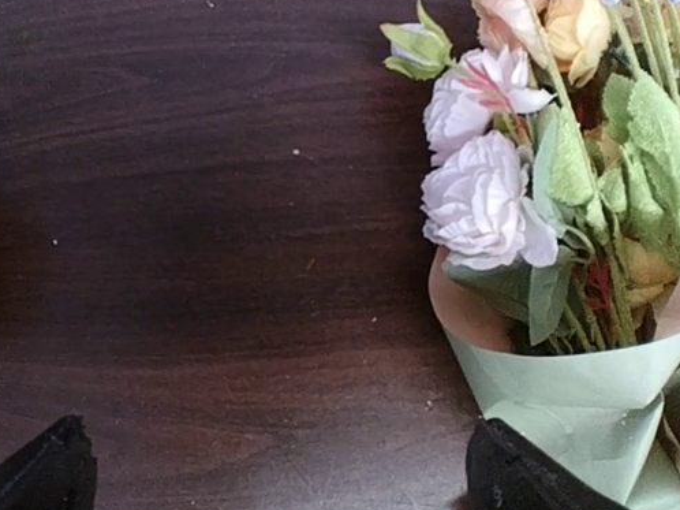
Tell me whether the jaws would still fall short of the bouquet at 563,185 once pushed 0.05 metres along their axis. Yes.
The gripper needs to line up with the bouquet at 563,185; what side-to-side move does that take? Looks like 109 millimetres right.
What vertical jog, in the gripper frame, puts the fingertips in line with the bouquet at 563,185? Shift 33 millimetres up.
